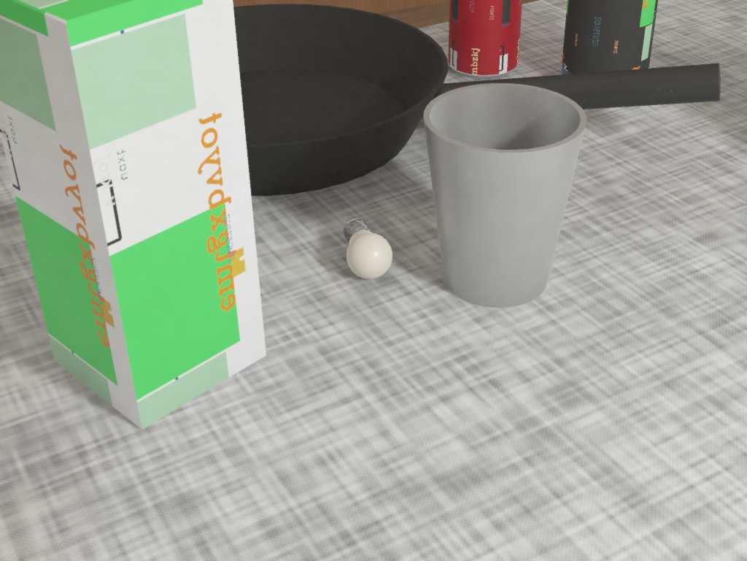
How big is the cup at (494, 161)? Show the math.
Actual size ≈ 11.3 cm
Edges: (461, 298), (513, 83)
Apparent size = √((513 - 461)² + (298 - 83)²) = 221 px
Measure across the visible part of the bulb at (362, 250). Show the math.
Actual size ≈ 2.2 cm
Edges: (349, 264), (378, 235)
Apparent size = √((378 - 349)² + (264 - 235)²) = 41 px
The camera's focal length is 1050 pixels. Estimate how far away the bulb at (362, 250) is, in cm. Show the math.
Depth = focal length · actual size / apparent size = 1050 · 2.2 / 41 = 56.3 cm
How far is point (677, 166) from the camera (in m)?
0.660
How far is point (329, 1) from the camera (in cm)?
342.5
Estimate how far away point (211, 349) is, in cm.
47.6
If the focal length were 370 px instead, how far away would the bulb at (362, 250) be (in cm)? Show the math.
Depth = focal length · actual size / apparent size = 370 · 2.2 / 41 = 19.9 cm
